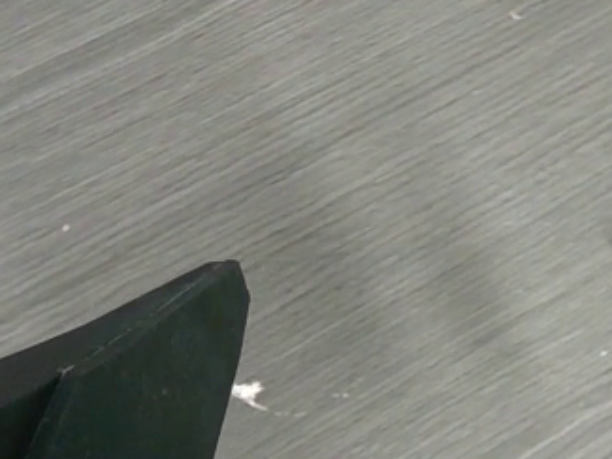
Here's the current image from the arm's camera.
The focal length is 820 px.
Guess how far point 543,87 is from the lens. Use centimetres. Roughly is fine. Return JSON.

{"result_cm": 29}

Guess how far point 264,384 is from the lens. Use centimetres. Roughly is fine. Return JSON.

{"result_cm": 30}

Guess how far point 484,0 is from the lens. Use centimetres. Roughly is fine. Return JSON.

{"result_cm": 29}

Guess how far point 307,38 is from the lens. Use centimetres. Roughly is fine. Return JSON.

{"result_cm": 30}

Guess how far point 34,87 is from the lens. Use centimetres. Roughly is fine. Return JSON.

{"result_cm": 30}

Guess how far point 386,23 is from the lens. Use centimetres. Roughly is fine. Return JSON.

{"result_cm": 29}

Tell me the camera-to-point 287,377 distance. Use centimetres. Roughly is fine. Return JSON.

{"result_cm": 30}

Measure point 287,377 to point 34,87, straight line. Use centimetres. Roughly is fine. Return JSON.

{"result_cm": 13}

